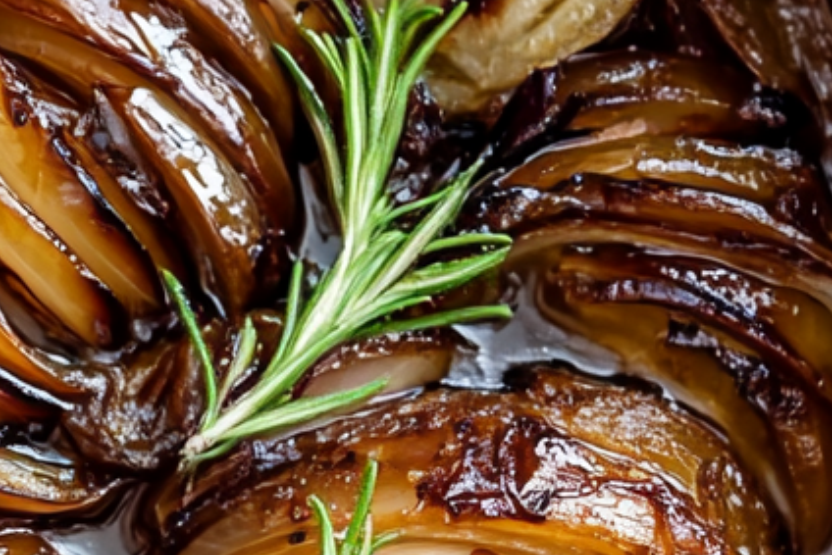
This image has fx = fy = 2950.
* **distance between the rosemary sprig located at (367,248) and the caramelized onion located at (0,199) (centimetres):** 4.7
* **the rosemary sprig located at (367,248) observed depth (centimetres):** 36.2
